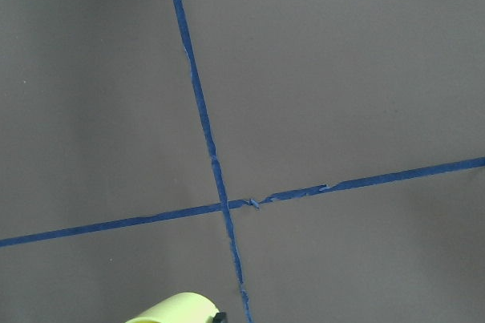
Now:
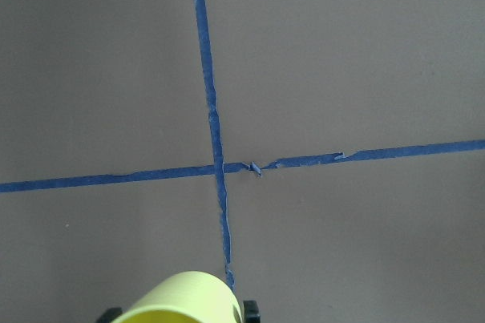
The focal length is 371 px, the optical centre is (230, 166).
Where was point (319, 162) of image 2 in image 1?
[307, 194]
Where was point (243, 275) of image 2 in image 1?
[254, 293]
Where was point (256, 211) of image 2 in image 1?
[259, 238]
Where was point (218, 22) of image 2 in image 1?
[211, 90]
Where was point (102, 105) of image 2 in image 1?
[128, 163]
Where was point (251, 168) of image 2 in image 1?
[250, 203]
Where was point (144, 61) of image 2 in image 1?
[157, 126]
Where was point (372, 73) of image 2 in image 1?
[342, 116]
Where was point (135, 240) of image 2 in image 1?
[164, 268]
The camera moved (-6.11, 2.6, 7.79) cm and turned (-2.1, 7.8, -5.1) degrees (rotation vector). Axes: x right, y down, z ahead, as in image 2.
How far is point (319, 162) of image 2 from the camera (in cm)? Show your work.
Match in image 1: (307, 194)
Lens distortion: small
Without the rotation = (307, 194) rotated by (2.1, -7.8, 5.1) degrees = (253, 184)
Disparity in x = 253 - 319 = -66 px
Pixels from centre = 253 - 230 = 23 px
Depth = (focal length × move right - pixels from centre × move ahead) / disparity = (371 × (-6.11) - 23 × 7.79) / (-66) = (-2266.81 - 179.17) / (-66) = -2445.98 / (-66) = 37.1 cm
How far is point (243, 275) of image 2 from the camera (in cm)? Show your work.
Match in image 1: (254, 293)
Lens distortion: small
Without the rotation = (254, 293) rotated by (2.1, -7.8, 5.1) degrees = (193, 278)
Disparity in x = 193 - 243 = -50 px
Pixels from centre = 193 - 230 = -37 px
Depth = (focal length × move right - pixels from centre × move ahead) / disparity = (371 × (-6.11) - (-37) × 7.79) / (-50) = (-2266.81 - (-288.23)) / (-50) = -1978.58 / (-50) = 39.6 cm
